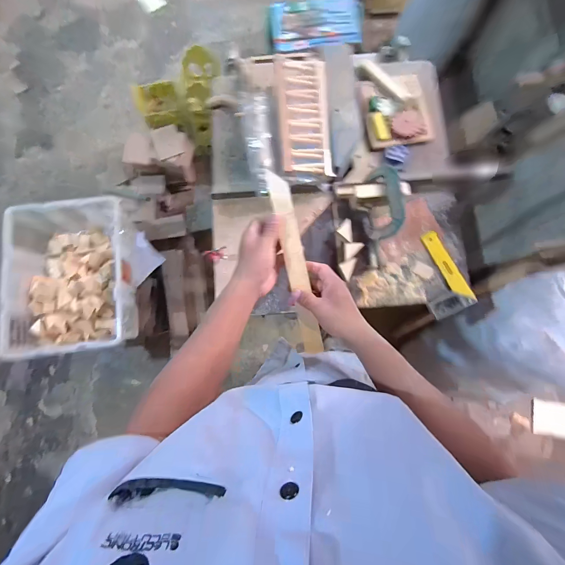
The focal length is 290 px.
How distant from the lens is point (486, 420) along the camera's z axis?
52.56 inches

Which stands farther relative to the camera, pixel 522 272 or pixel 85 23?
pixel 85 23

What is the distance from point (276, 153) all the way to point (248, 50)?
1.384m

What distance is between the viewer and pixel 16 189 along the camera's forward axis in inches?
59.47

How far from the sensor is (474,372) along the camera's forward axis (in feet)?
3.678

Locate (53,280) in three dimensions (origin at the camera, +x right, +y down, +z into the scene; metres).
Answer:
(-0.760, -0.005, 0.953)

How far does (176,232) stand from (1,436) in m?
1.294

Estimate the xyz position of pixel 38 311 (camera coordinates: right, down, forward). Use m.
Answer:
(-0.778, 0.092, 0.913)

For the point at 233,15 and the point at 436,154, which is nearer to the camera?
the point at 436,154

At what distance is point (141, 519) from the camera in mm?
203

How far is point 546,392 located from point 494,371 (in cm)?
47.9

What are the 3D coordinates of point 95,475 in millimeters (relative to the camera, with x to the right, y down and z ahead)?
(-180, 186, 277)

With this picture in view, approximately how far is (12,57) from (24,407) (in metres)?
1.804

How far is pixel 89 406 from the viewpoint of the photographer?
4.536 ft

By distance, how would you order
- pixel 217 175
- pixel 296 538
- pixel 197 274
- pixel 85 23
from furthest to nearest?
pixel 85 23, pixel 197 274, pixel 217 175, pixel 296 538

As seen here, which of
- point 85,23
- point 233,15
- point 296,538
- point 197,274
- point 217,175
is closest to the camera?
point 296,538

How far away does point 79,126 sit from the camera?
157.1cm

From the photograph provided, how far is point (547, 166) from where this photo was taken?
69.8 cm

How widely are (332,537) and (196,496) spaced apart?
0.100 meters

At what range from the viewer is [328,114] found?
2.184 ft

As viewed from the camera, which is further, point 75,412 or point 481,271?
point 75,412

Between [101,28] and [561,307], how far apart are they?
2311 mm

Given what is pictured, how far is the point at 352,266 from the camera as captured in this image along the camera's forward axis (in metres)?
0.658
